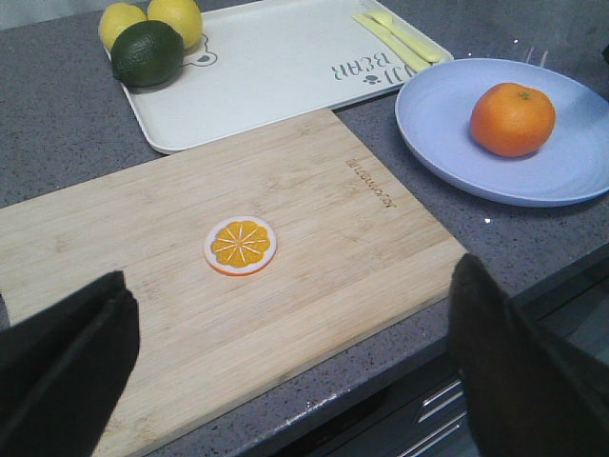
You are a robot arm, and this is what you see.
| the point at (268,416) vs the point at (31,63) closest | point at (268,416) |
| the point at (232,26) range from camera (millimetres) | 645 |
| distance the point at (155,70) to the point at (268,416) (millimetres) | 381 |
